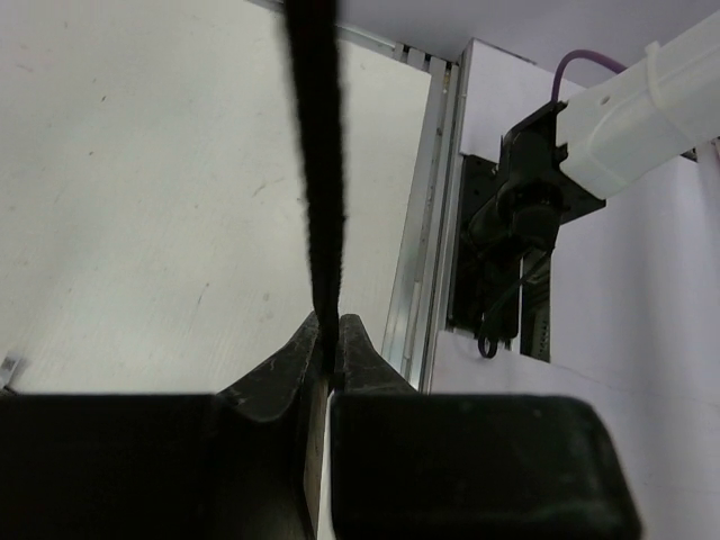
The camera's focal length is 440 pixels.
How far off is point (x=330, y=345) from whoever took this picture? Report lengths in centimetres.
Answer:
11.3 centimetres
Camera-to-point (x=233, y=56) range? Report lengths in centimetres.
Answer:
45.5 centimetres
Distance of point (x=218, y=98) from the lens? Report lengths in centimetres.
Answer:
43.0 centimetres
Point (x=288, y=335) is how far from the camera? Report lengths in centimetres.
Answer:
36.1 centimetres
Quick one: point (x=29, y=86) nearer the lens than point (x=264, y=48)?
Answer:
yes
From the camera, how far is point (x=542, y=392)? Report lengths in centimetres.
Answer:
40.9 centimetres
What's the spatial distance between point (x=29, y=86) and point (x=542, y=392)? Report lengths in centimetres.
Answer:
53.5 centimetres
Find the real distance, not the image one, between point (x=233, y=56) and point (x=218, y=98). Report lengths in centimetres.
Answer:
5.9 centimetres
